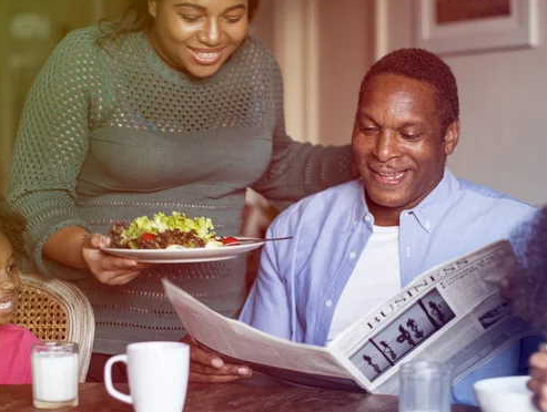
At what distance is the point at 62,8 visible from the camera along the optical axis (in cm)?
512

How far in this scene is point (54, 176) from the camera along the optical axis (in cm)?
200

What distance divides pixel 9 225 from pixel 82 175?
21cm

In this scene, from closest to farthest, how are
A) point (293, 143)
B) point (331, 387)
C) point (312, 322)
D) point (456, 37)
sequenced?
point (331, 387) → point (312, 322) → point (293, 143) → point (456, 37)

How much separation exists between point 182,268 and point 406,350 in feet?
2.70

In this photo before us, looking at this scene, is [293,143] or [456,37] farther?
[456,37]

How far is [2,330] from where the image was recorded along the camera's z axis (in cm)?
204

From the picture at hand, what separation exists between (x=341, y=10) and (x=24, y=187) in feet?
5.96

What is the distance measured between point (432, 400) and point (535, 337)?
0.55 meters

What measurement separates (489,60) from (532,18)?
20cm

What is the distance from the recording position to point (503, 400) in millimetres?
1207

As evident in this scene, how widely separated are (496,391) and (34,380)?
69 cm

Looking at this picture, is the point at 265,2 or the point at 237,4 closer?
the point at 237,4

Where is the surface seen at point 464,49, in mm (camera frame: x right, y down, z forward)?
(607, -500, 3007)

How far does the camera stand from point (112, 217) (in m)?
2.12

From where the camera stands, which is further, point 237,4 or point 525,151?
point 525,151

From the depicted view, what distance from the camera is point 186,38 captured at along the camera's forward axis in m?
2.03

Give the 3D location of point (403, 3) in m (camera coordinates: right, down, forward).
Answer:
(0.44, -0.69, 3.23)

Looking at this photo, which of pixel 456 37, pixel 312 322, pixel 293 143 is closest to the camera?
pixel 312 322

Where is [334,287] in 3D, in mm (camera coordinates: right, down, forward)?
(124, 165, 1909)

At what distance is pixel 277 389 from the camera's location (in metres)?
1.55

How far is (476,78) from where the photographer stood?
2.99m

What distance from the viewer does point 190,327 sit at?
1612 mm
